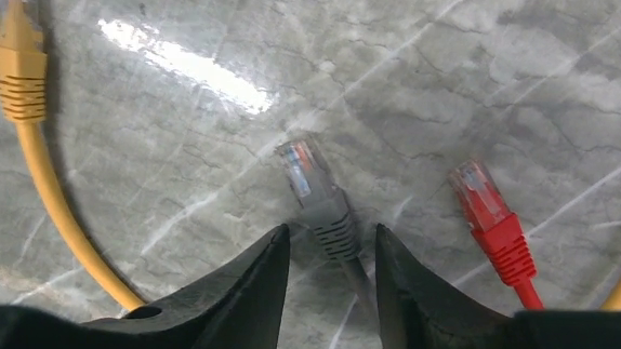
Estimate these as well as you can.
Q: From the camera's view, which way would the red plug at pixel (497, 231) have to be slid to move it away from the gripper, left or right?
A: right
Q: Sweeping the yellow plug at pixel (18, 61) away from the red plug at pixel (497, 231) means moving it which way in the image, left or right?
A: left
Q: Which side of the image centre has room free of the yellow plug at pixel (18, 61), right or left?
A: right
